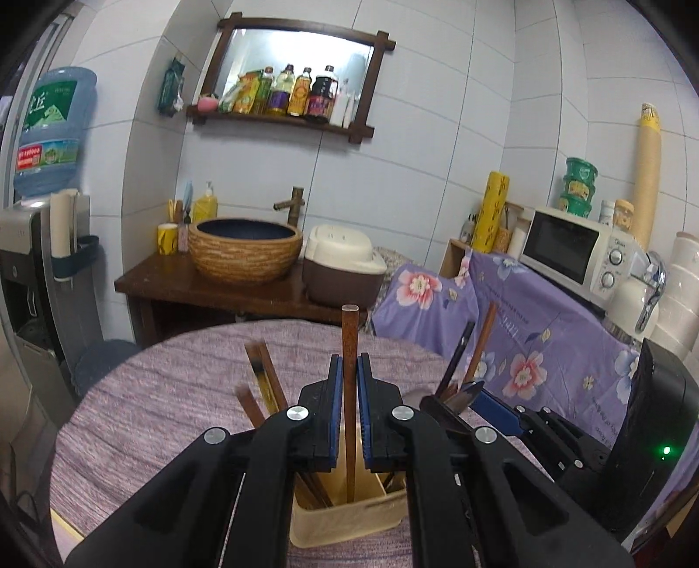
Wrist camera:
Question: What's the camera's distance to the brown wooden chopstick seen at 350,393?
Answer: about 11.8cm

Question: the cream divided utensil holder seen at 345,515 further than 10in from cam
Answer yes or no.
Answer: no

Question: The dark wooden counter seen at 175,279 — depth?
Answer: about 67.8cm

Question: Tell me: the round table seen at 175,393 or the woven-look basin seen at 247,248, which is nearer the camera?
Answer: the round table

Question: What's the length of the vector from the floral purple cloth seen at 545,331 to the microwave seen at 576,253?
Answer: about 28.7cm

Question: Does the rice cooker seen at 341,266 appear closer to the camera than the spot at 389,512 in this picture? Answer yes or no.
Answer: no

